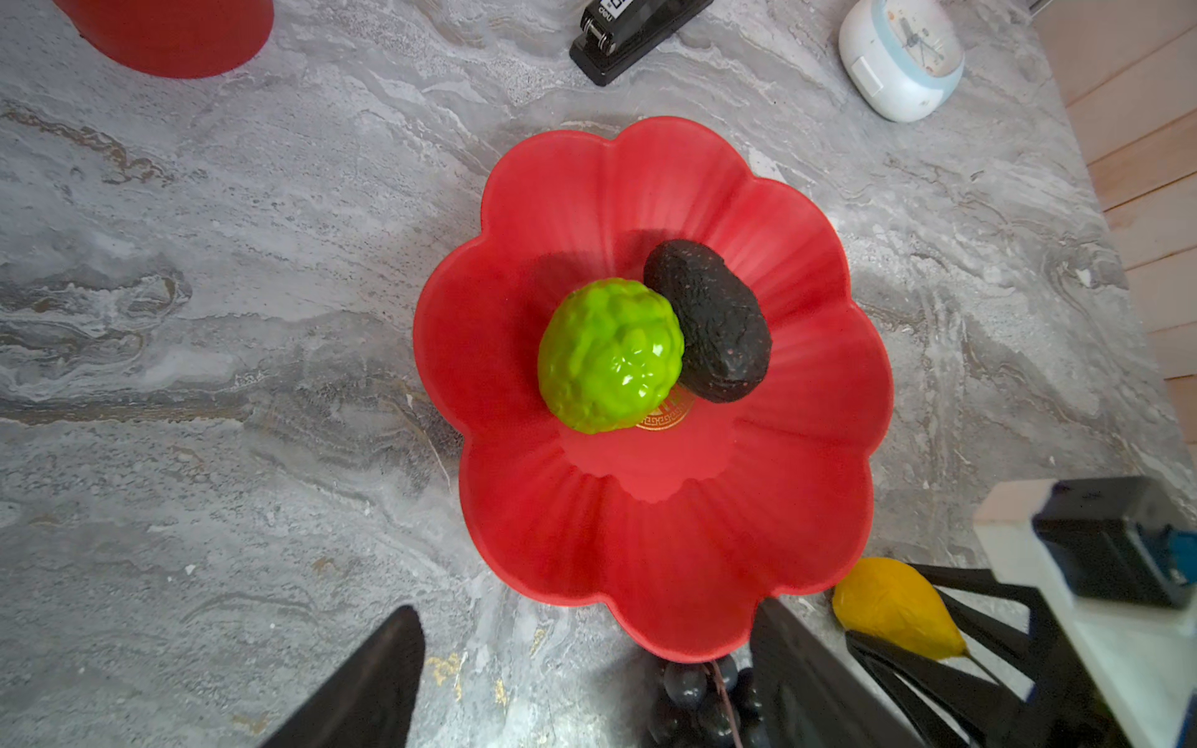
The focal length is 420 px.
- the bumpy green ball at (608, 364) width (real) (centimeters): 6
- the red pencil cup at (164, 37) depth (from camera) (centimeters): 19
- nearer of the bumpy green ball at (608, 364) and the dark avocado at (725, 331): bumpy green ball
